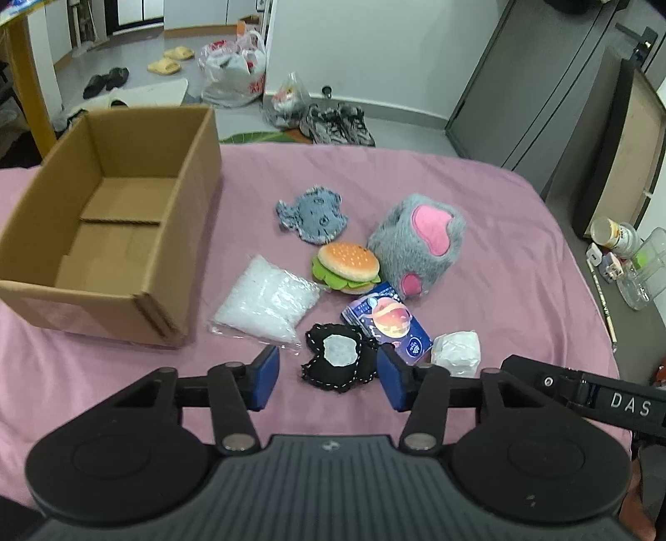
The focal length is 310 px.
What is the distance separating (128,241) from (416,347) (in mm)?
279

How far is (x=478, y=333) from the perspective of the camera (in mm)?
274

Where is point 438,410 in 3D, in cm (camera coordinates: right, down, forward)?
(2.8, 3.5, 7.2)

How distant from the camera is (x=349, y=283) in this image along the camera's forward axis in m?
0.249

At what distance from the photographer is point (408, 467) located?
5.1cm

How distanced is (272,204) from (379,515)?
30.3cm

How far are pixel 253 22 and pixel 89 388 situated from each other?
1.742m

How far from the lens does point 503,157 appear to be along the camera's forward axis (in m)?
1.043

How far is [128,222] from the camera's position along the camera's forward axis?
0.255 m

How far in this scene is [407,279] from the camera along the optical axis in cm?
26.1

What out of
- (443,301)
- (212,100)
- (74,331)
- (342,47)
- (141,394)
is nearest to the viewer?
(141,394)

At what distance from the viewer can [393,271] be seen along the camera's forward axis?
10.27 inches

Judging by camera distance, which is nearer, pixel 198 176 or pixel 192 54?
pixel 198 176

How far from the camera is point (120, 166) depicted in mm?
268

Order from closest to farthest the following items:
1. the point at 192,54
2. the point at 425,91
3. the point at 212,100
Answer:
the point at 212,100 → the point at 425,91 → the point at 192,54

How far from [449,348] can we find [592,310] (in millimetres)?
288

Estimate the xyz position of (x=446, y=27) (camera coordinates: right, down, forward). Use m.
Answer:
(0.482, -1.031, 0.891)

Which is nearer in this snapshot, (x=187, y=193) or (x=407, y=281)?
(x=187, y=193)

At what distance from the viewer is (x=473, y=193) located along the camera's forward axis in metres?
0.379

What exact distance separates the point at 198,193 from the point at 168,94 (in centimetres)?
134.3

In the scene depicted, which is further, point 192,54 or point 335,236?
point 192,54

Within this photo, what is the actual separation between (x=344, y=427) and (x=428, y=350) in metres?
0.098

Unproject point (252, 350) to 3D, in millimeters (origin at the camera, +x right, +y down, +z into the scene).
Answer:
(-60, 57, 233)
